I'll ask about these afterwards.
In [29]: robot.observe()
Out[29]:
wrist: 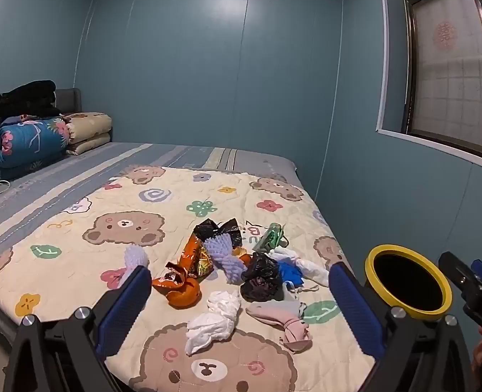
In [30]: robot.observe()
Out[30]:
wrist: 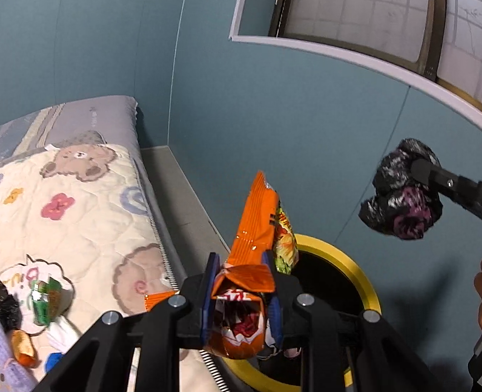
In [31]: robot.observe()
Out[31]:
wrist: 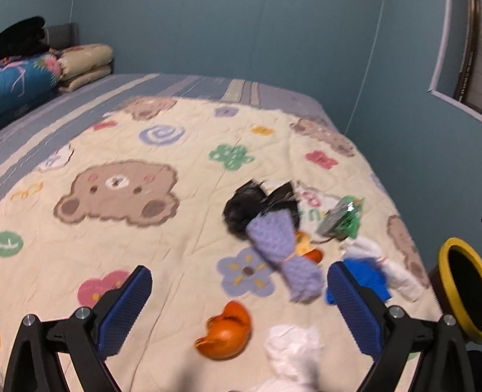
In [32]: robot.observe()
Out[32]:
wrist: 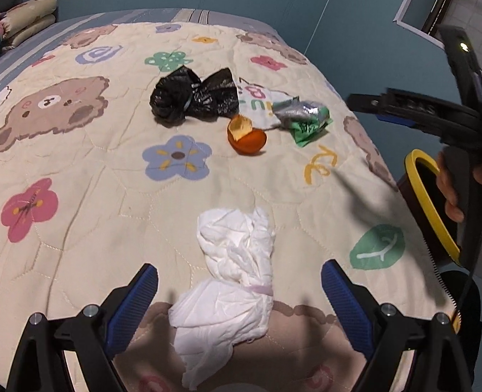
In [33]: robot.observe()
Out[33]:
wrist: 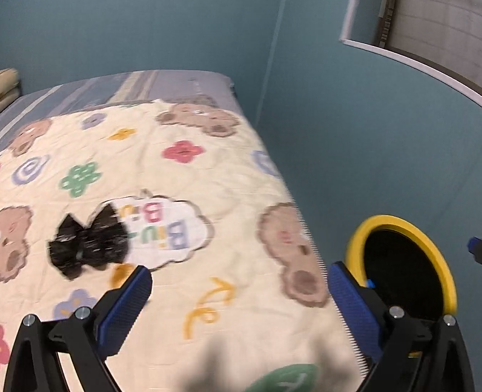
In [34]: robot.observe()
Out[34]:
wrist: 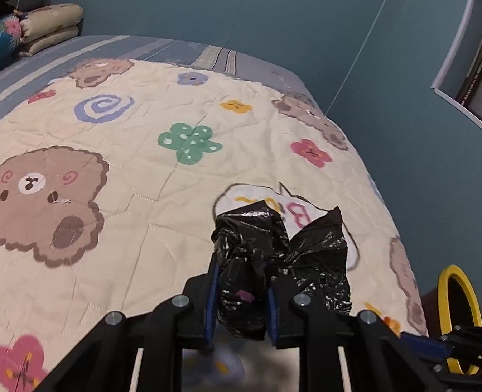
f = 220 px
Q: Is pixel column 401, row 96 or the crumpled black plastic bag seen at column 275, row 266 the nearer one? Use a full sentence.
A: When pixel column 401, row 96 and the crumpled black plastic bag seen at column 275, row 266 are compared by distance to the camera, the closer is the crumpled black plastic bag seen at column 275, row 266.
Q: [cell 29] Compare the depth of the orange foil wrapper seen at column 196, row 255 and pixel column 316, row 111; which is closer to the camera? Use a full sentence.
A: In the depth comparison of the orange foil wrapper seen at column 196, row 255 and pixel column 316, row 111, the closer one is the orange foil wrapper seen at column 196, row 255.
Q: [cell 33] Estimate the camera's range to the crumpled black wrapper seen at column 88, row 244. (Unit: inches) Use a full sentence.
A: The crumpled black wrapper seen at column 88, row 244 is at a depth of 9.4 in.
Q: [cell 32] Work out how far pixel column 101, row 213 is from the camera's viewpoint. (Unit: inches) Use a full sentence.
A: The distance from the camera to pixel column 101, row 213 is 6.6 in.
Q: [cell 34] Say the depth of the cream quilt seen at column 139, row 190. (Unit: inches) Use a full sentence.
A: The distance from the camera to the cream quilt seen at column 139, row 190 is 9.4 in.
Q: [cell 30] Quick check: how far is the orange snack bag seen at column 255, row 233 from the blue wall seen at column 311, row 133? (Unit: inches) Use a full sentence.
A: The distance of the orange snack bag seen at column 255, row 233 from the blue wall seen at column 311, row 133 is about 16.7 in.
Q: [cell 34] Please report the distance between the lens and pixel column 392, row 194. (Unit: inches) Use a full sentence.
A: The z-distance from the camera to pixel column 392, row 194 is 31.0 in.
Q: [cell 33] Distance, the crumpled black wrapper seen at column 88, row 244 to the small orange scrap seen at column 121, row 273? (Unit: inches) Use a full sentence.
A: The Euclidean distance from the crumpled black wrapper seen at column 88, row 244 to the small orange scrap seen at column 121, row 273 measures 2.4 in.
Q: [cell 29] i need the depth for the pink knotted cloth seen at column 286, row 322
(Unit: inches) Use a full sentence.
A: The distance from the camera to the pink knotted cloth seen at column 286, row 322 comes out to 11.6 in.
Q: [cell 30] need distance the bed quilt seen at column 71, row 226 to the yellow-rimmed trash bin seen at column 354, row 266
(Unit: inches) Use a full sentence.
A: The real-world distance between the bed quilt seen at column 71, row 226 and the yellow-rimmed trash bin seen at column 354, row 266 is approximately 20.7 in.
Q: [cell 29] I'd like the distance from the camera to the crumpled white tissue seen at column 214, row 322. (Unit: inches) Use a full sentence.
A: Along the camera's viewing axis, the crumpled white tissue seen at column 214, row 322 is 11.0 in out.
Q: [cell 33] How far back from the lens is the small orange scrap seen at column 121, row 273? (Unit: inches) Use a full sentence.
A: The range from the camera to the small orange scrap seen at column 121, row 273 is 9.4 in.
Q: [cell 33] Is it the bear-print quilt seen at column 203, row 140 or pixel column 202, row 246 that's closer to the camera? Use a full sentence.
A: Of the bear-print quilt seen at column 203, row 140 and pixel column 202, row 246, nearest the camera position is pixel column 202, row 246.
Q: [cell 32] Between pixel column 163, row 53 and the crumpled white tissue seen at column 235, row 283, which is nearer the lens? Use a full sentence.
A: Between pixel column 163, row 53 and the crumpled white tissue seen at column 235, row 283, the nearer to the camera turns out to be the crumpled white tissue seen at column 235, row 283.
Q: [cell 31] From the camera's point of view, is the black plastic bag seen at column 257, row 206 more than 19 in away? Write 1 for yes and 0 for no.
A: 0
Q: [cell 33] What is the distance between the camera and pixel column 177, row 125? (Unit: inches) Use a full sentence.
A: The camera sees pixel column 177, row 125 at a depth of 20.5 in.
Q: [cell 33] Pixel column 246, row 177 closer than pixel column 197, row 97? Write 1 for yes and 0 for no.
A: 1
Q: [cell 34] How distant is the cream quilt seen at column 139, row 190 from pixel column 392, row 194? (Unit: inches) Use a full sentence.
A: The distance of pixel column 392, row 194 from the cream quilt seen at column 139, row 190 is about 37.2 in.
